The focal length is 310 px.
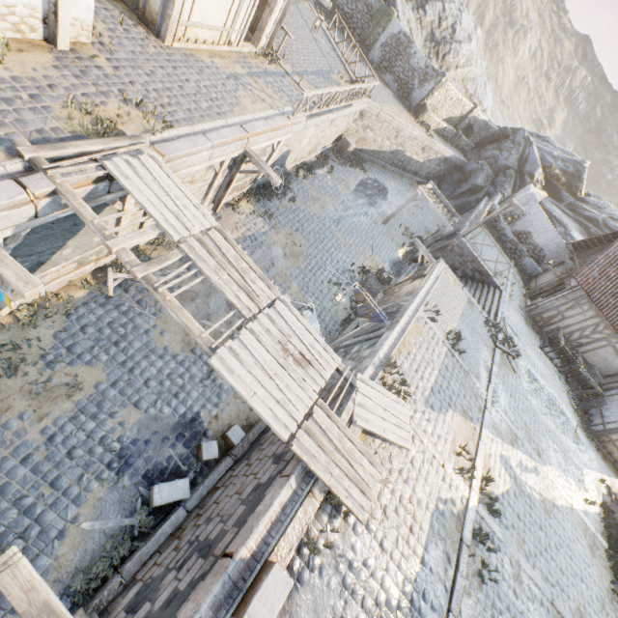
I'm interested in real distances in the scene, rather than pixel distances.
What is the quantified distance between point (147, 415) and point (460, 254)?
17744 mm

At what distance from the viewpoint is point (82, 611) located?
4.93 metres

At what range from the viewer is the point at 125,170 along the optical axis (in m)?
6.13

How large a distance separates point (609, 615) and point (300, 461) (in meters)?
11.7

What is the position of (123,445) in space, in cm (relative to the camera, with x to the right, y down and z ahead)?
(-422, 310, 701)

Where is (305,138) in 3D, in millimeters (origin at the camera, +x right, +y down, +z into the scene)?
(-162, -8187, 14844)

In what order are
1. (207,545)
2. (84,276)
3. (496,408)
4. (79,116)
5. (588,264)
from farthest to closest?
(588,264) > (496,408) > (84,276) > (79,116) > (207,545)

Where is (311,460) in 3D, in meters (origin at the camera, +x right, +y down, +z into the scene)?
(0.04, 2.76, 5.64)

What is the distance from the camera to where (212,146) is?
8.42 meters

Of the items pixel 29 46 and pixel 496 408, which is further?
pixel 496 408

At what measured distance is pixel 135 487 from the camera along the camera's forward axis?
22.3 feet

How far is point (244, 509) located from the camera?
19.1 feet

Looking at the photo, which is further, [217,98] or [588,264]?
[588,264]

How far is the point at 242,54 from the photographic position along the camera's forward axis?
12.2 metres

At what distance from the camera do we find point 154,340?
848cm

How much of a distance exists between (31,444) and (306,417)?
574 cm

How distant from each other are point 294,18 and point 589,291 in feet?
74.4

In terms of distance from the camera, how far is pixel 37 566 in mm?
5508

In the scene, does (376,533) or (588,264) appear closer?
(376,533)

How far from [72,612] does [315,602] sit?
14.5ft

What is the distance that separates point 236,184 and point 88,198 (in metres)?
6.91

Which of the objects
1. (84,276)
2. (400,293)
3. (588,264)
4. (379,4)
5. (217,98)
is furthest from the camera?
(379,4)

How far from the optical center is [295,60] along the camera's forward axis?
605 inches
